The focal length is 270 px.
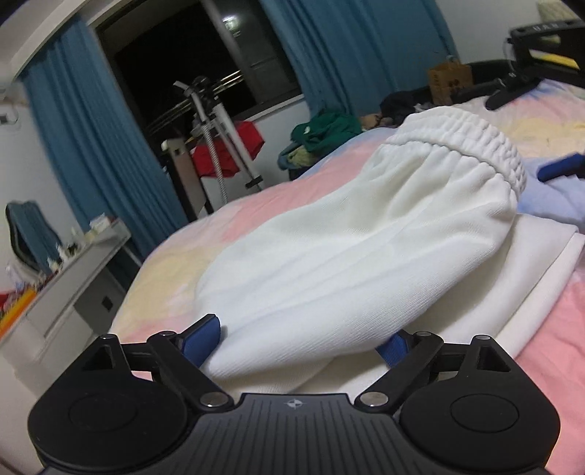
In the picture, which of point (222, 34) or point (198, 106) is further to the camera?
point (222, 34)

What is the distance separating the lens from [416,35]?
4.765ft

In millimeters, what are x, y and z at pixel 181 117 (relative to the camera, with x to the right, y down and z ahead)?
(-1042, -1265, 2161)

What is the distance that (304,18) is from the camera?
1.33 metres

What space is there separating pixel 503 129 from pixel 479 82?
1548mm

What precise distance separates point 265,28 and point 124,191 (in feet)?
5.29

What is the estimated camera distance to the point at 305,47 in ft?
4.70

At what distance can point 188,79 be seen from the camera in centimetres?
167.1

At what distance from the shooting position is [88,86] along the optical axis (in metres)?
1.29

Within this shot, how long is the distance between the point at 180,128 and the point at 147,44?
0.92 m

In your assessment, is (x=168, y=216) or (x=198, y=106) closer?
(x=198, y=106)

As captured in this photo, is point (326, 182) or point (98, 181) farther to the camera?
point (98, 181)

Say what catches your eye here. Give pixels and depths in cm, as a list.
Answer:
- bed (256, 205): 61.9 cm

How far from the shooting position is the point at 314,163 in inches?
58.66

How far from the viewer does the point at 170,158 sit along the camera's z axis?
996 mm

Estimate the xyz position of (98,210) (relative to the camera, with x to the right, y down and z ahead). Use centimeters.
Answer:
(-150.9, -33.8, 171.0)

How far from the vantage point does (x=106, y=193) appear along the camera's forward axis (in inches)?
65.87

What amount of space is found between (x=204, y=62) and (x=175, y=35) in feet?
1.24
